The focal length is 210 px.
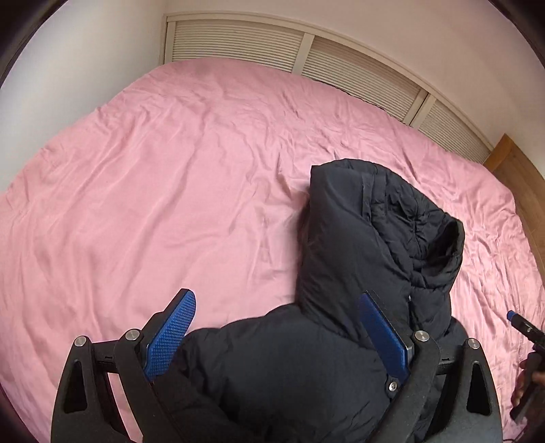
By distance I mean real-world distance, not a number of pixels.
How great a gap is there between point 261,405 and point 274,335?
62 millimetres

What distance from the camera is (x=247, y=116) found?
0.43m

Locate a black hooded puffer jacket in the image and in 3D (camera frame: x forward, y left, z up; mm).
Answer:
(340, 259), at (200, -63, -27)

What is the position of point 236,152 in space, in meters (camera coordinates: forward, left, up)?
(0.340, 0.070, 0.136)

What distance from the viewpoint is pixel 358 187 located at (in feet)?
0.73

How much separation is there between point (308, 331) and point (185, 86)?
26.05 inches

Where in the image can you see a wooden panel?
(521, 177)

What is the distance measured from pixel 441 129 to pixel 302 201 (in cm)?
126.4

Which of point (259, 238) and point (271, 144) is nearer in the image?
point (259, 238)

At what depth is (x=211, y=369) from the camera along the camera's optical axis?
0.13m

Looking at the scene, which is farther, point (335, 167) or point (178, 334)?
point (335, 167)

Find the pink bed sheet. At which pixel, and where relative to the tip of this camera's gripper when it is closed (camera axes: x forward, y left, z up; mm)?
[170, 191], offset (127, 145, 91)

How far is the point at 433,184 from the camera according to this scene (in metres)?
0.52

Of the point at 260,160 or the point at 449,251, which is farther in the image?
the point at 260,160

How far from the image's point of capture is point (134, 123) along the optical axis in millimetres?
319

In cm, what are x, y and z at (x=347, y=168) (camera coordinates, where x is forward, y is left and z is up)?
(24.1, -8.7, 7.8)

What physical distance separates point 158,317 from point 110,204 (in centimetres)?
23.3

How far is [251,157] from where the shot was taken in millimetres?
343

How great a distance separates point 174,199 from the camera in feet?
0.83

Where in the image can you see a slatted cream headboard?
(289, 47)

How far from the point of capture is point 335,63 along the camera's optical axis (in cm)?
77.5
